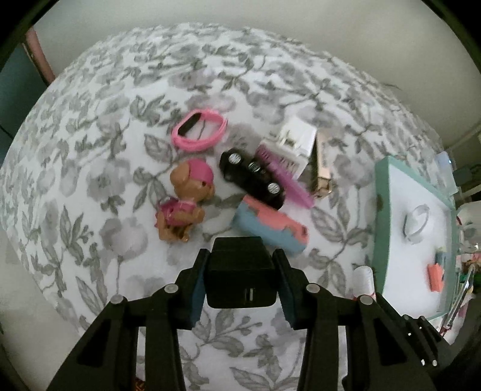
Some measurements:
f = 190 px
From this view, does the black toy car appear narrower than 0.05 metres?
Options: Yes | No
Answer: Yes
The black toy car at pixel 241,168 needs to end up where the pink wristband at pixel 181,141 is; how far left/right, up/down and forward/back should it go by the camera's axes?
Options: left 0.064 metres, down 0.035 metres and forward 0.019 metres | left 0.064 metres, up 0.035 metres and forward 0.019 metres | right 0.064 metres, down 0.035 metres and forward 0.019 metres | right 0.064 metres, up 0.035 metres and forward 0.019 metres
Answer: left 0.064 metres, up 0.035 metres and forward 0.019 metres
